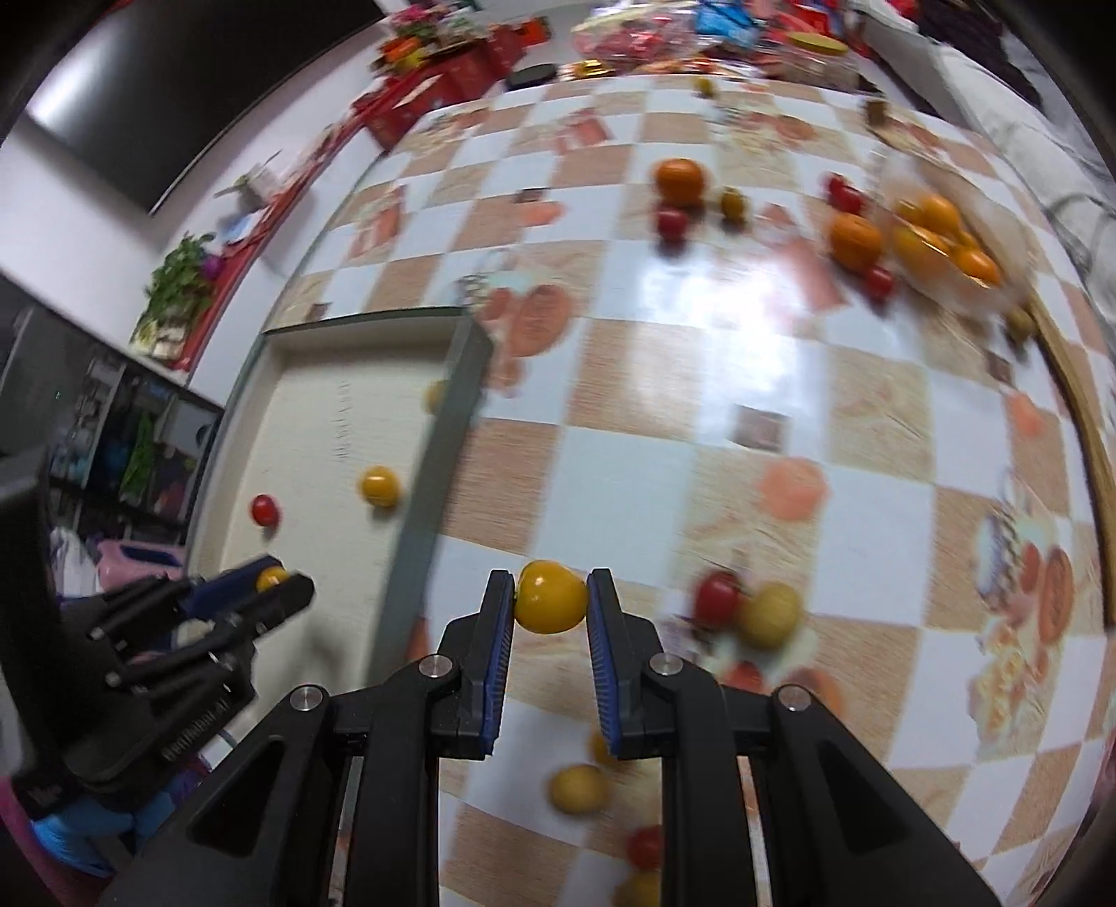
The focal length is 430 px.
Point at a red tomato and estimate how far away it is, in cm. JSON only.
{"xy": [877, 278], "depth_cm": 16.2}
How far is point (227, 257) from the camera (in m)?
1.189
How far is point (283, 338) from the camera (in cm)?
28.3
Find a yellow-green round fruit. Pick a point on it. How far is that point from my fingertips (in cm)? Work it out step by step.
Where the fingertips would meet: at (551, 594), depth ~ 12.9 cm
Yellow-green round fruit: at (552, 599), depth ~ 11.4 cm
Forward = object depth - fingertip depth = 11.4 - 12.9 = -1.5 cm
Right of the fingertips ~ 0.0 cm
Down from the fingertips ~ -0.3 cm
Straight-line distance = sqrt(forward**2 + right**2 + down**2) = sqrt((-1.5)**2 + 0.0**2 + (-0.3)**2) = 1.5 cm
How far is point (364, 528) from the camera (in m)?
0.226
